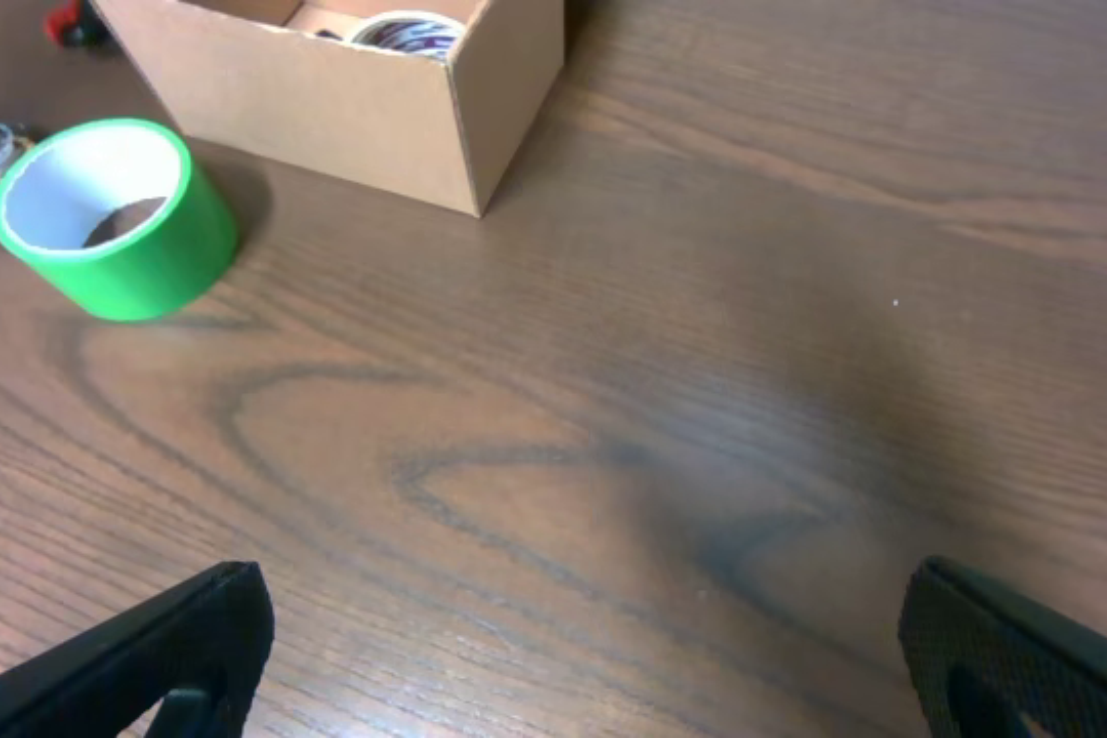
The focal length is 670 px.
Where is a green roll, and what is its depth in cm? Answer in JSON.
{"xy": [111, 165], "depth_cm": 33.9}
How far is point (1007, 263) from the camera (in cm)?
34.9
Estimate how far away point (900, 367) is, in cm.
32.1
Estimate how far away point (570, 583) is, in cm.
27.4
